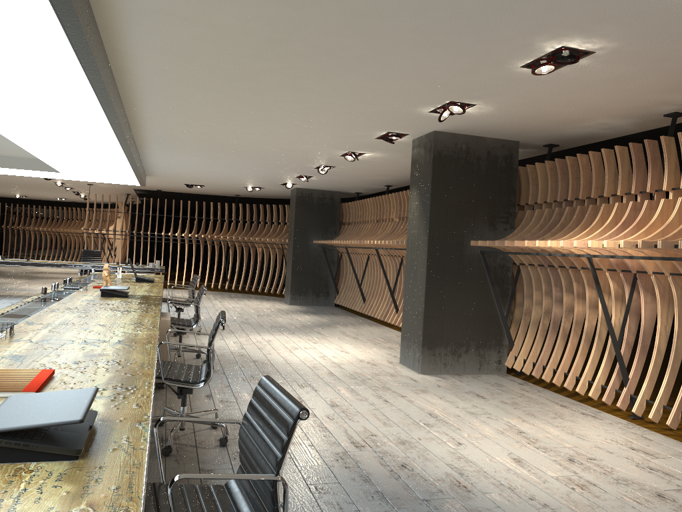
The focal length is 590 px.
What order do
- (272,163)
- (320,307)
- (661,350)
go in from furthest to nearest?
(320,307) > (272,163) > (661,350)

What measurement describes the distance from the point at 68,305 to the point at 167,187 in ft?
37.0

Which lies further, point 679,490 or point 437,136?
point 437,136

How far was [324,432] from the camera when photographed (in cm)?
436

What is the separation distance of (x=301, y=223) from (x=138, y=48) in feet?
31.6

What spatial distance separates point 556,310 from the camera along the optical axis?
6553 millimetres

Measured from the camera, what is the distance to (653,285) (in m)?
5.34

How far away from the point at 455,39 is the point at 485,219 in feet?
11.0

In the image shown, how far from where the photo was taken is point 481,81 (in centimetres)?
478

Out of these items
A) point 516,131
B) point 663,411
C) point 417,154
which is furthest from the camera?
point 417,154

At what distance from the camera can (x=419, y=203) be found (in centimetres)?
701

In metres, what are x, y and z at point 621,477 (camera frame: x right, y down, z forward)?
(1.80, 1.48, 3.79)

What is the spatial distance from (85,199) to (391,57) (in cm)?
2081

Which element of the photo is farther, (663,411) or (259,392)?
(663,411)

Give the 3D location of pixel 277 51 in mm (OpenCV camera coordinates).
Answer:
(-466, -1426, 4325)

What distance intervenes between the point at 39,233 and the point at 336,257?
660 inches

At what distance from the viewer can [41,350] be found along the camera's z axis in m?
3.00

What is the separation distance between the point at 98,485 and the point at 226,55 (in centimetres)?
371

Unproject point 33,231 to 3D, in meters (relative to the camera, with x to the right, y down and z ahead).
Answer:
(-13.04, -0.60, 25.05)

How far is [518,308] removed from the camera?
286 inches

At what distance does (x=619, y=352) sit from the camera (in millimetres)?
5257

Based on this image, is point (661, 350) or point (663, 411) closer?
point (661, 350)

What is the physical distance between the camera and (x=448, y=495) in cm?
334
